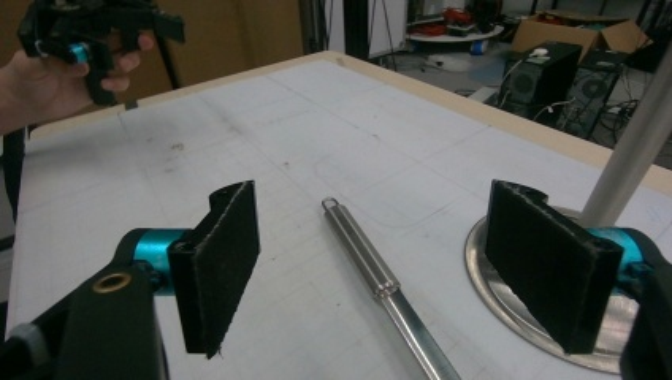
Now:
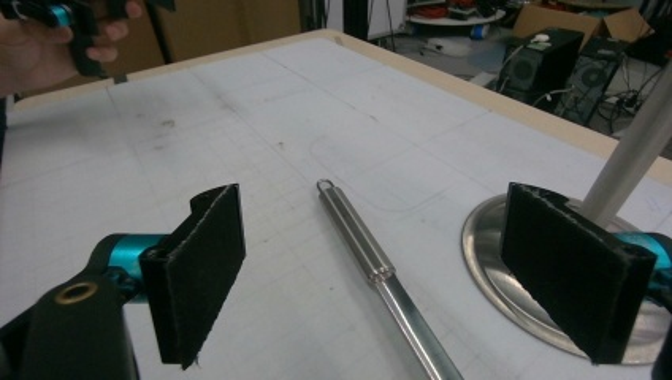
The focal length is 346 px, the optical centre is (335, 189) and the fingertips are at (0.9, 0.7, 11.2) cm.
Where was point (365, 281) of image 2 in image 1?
[371, 296]
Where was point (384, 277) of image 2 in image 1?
[389, 292]
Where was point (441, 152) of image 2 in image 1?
[442, 168]
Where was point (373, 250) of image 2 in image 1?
[378, 266]
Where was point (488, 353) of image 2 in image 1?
[495, 366]
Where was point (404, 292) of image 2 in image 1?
[410, 306]
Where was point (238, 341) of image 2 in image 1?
[249, 357]
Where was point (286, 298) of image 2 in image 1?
[294, 314]
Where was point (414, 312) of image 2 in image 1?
[420, 327]
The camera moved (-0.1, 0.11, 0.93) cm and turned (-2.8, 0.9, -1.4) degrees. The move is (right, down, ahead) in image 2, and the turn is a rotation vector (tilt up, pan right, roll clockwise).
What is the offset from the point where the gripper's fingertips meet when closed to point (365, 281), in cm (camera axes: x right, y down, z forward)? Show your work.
In image 1: (371, 296)
Lens distortion: small
Corrected for the turn = (371, 296) rotated by (2.8, -0.9, 1.4) degrees = (363, 278)
Shift in y = 278 - 281 = -3 px, too small to triangulate
Depth: about 24.1 cm
Right of the camera = (x - centre x) * depth / focal length = (365 - 335) * 24.1 / 346 = 2.1 cm
Down from the camera = (y - centre y) * depth / focal length = (281 - 189) * 24.1 / 346 = 6.4 cm
Offset = (right, down, depth) - fingertips = (2.1, 6.4, 24.1) - (0.9, 0.7, 11.2) = (1.2, 5.7, 12.9) cm
Would closing now pinch that exact spot? no
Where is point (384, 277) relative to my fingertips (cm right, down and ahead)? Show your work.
In image 1: (389, 292)
Lens distortion: small
Corrected for the turn = (389, 292) rotated by (2.8, -0.9, 1.4) degrees = (380, 275)
Shift in x = 380 - 384 = -4 px, too small to triangulate
Depth: about 22.4 cm
Right of the camera = (x - centre x) * depth / focal length = (384 - 335) * 22.4 / 346 = 3.2 cm
Down from the camera = (y - centre y) * depth / focal length = (277 - 189) * 22.4 / 346 = 5.7 cm
Offset = (right, down, depth) - fingertips = (3.2, 5.7, 22.4) - (0.9, 0.7, 11.2) = (2.3, 5.0, 11.2) cm
Would closing now pinch that exact spot? no
